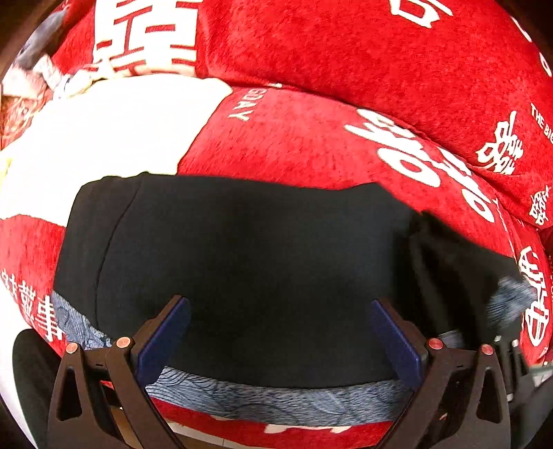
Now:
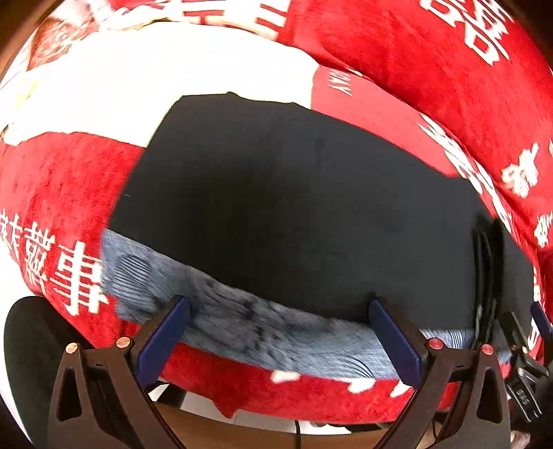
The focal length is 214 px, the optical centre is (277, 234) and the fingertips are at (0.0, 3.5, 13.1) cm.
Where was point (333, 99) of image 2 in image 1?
[219, 135]
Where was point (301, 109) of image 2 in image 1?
[150, 177]
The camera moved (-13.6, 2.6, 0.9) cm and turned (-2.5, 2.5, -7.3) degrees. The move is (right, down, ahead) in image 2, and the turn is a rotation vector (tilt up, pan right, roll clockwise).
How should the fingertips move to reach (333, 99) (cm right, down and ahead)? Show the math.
In image 1: (219, 135)
Lens distortion: too large to triangulate
Depth ≈ 22.3 cm
Right of the camera ≈ 7.0 cm
Down from the camera ≈ -16.8 cm
From the fingertips = (right, down, depth) - fingertips = (7.0, -16.8, 22.3) - (0.0, 3.5, 13.1) = (7.0, -20.3, 9.2) cm
Between the fingers? no
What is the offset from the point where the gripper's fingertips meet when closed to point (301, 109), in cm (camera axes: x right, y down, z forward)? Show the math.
In image 1: (150, 177)
Lens distortion: too large to triangulate
Depth ≈ 15.0 cm
Right of the camera ≈ 2.0 cm
Down from the camera ≈ -10.1 cm
From the fingertips = (right, down, depth) - fingertips = (2.0, -10.1, 15.0) - (0.0, 3.5, 13.1) = (2.0, -13.6, 1.9) cm
Between the fingers? no
